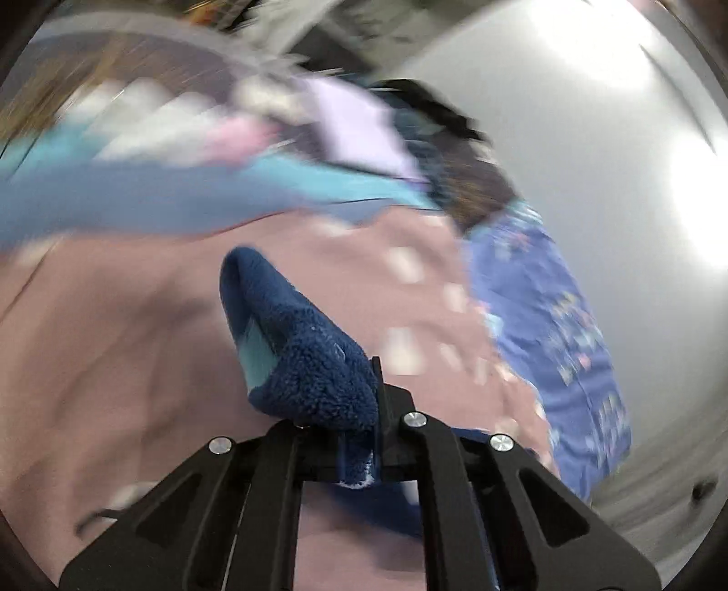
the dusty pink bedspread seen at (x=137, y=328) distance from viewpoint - 5 in
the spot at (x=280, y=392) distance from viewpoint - 3 in
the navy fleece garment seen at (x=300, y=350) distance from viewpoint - 3 in
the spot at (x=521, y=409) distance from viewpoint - 25 in
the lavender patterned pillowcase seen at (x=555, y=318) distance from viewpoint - 36 in
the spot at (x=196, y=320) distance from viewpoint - 6 in
